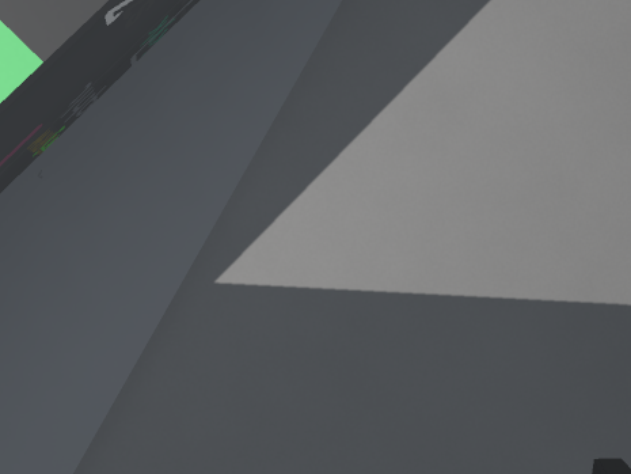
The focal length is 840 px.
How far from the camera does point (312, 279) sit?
0.603ft

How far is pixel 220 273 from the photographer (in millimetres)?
180

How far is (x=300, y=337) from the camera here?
0.603 ft

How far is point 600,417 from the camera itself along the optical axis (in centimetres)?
19.7

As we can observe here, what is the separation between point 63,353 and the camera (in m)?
0.173

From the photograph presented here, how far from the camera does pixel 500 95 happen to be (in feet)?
0.626

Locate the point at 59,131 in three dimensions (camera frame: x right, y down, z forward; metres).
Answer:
(-0.050, -0.021, 0.166)

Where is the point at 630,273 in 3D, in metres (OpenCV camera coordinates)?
(0.075, 0.009, 0.198)

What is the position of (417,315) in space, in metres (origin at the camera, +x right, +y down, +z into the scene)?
(0.023, 0.018, 0.189)

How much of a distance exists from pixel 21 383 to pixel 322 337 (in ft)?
0.206

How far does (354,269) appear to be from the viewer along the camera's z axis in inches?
7.31

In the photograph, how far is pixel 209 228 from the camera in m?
0.178

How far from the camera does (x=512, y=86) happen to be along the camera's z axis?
191 millimetres
